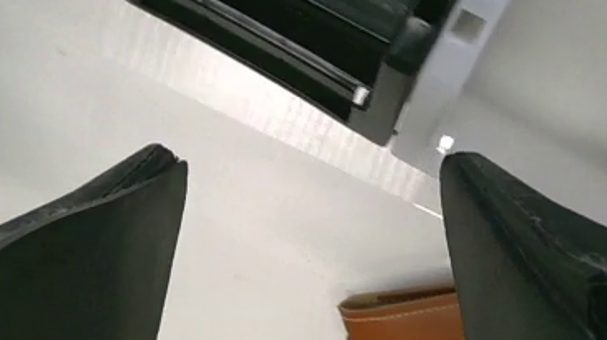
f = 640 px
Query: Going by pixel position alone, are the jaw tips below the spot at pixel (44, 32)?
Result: yes
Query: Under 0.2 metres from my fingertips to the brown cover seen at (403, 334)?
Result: yes
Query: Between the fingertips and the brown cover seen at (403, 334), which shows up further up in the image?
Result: the fingertips
